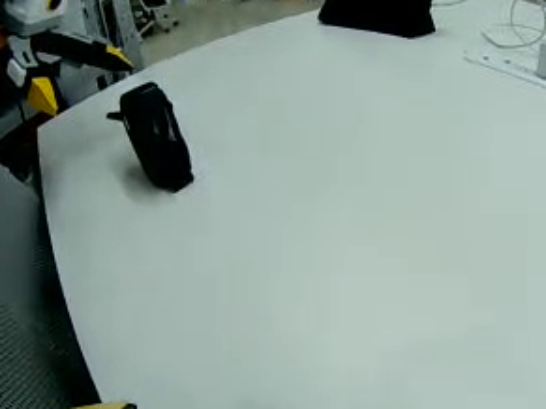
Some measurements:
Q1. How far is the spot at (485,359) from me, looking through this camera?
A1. 0.188 m

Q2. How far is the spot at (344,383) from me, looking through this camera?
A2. 0.199 m

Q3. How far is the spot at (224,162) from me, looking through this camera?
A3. 0.392 m

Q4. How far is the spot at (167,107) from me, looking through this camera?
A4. 0.356 m

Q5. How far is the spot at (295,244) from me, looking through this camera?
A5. 0.287 m

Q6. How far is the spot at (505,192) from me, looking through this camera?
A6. 0.287 m

